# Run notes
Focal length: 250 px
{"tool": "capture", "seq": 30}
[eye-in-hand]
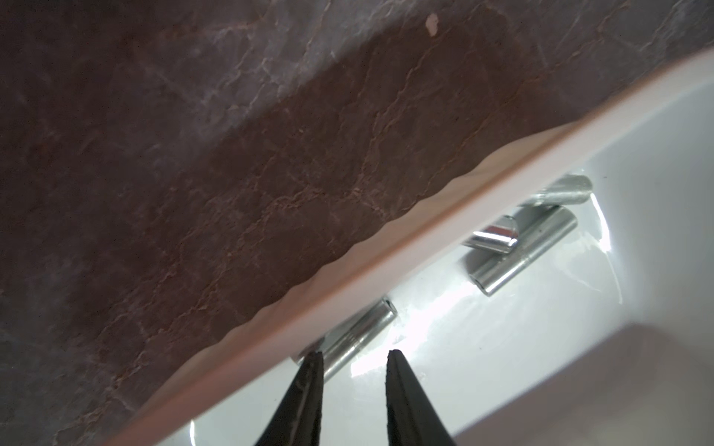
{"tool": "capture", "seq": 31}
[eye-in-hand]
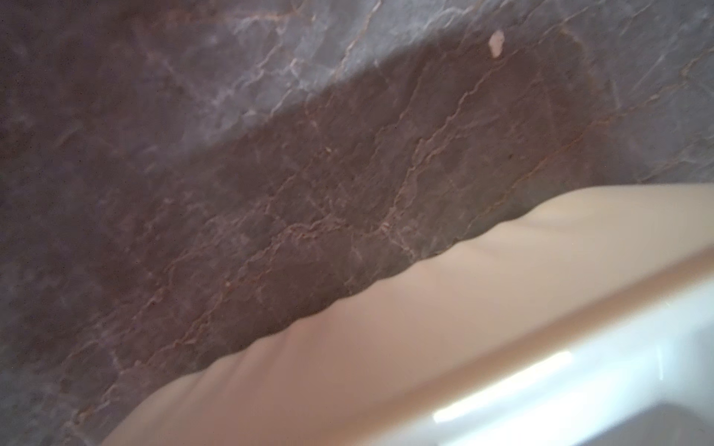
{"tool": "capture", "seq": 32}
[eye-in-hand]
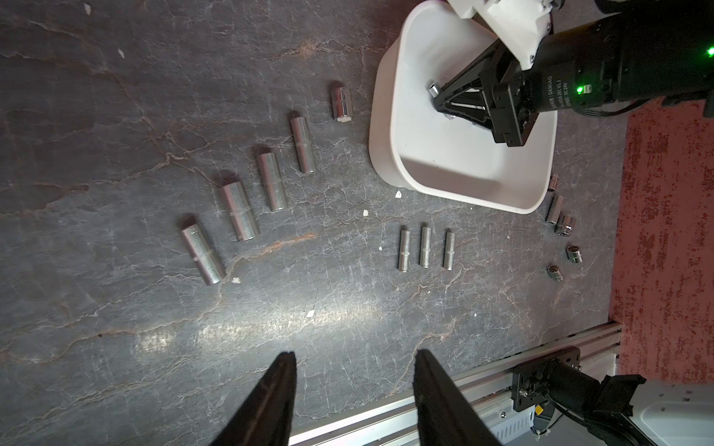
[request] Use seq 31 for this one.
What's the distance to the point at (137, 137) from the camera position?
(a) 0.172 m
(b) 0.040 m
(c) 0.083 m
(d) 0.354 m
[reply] (c)
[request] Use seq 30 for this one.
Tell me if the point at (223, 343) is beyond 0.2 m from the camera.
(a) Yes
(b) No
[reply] (b)
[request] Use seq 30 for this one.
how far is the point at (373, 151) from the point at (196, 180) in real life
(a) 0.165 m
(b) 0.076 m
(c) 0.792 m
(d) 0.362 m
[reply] (b)
